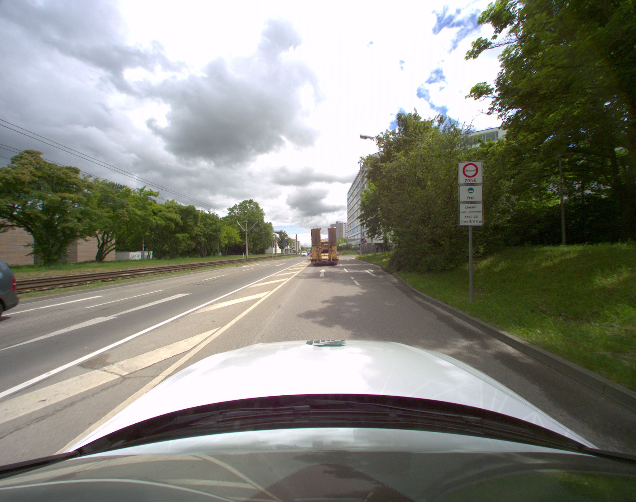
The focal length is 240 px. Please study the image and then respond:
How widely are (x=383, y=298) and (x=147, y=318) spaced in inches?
244

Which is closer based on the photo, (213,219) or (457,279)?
(457,279)

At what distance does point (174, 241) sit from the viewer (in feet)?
109

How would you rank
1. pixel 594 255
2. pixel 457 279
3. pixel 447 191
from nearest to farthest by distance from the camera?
pixel 594 255, pixel 457 279, pixel 447 191

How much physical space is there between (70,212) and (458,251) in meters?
26.4

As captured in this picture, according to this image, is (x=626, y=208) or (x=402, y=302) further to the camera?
(x=626, y=208)

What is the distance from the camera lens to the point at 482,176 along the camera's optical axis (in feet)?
20.3

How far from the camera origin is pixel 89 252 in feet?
126

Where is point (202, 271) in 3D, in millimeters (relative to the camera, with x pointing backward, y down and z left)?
(-17447, 1586, 8794)

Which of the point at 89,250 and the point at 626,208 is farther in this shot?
the point at 89,250

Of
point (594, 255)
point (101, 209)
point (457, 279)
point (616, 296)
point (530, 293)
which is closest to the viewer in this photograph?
point (616, 296)

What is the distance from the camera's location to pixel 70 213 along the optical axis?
1846cm

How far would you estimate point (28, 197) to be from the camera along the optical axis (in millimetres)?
16089

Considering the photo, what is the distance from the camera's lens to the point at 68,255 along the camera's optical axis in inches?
747

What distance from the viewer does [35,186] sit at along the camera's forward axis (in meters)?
16.3

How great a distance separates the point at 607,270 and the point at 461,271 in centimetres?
428

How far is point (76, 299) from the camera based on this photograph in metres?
8.04

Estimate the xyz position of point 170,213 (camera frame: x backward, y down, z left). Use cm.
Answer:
(-2984, -449, 1900)

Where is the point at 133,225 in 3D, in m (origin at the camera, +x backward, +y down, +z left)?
(-25.44, -2.51, 20.21)

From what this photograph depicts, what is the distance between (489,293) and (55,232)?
91.2 feet

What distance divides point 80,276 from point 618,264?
2423cm

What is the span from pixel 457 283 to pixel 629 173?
11635 mm

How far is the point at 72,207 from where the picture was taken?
17.6 m
